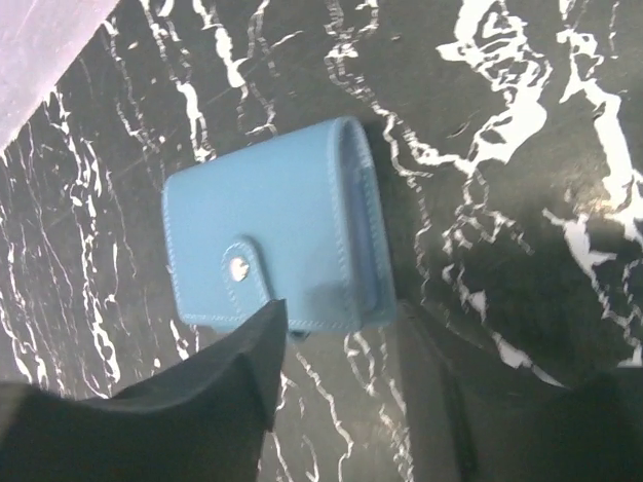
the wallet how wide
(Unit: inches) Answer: 2.9
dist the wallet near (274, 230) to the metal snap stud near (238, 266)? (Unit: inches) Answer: 0.9
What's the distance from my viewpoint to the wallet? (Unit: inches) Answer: 6.6
